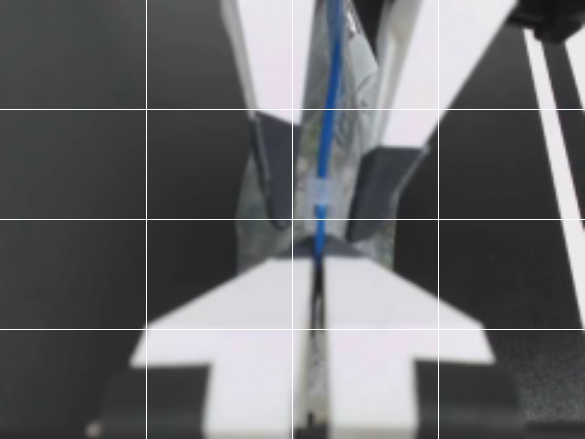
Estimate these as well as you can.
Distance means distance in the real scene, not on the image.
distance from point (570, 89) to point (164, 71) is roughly 11.7 inches
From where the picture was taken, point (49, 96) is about 15.7 inches away.
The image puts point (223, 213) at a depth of 13.8 inches.
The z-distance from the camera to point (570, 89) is 16.9 inches.
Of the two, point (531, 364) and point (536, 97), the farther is point (536, 97).
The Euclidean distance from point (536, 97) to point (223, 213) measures 9.6 inches.
